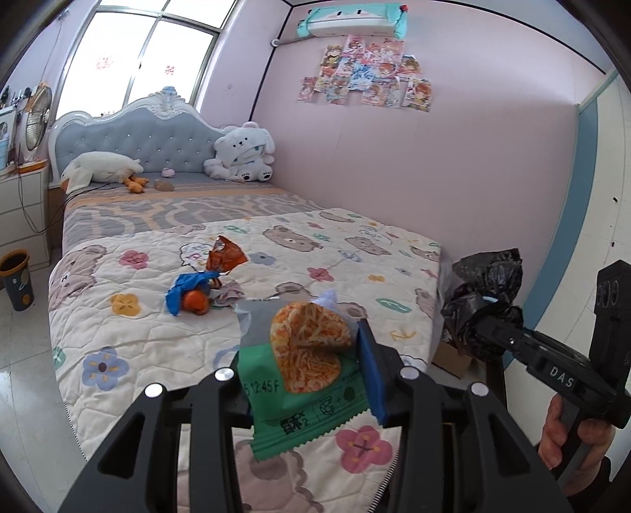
(1) What depth does the camera see the orange-brown wrapper seen at (x=227, y=257) at? A rough figure will do.
Solution: 18 in
(2) Which one is more distant from the lens: the quilt seen at (x=138, y=316) or the green snack wrapper seen at (x=304, y=375)?
Solution: the quilt
(3) Report the depth value at the surface at (x=107, y=274). A rough figure will do.
Solution: 15 in
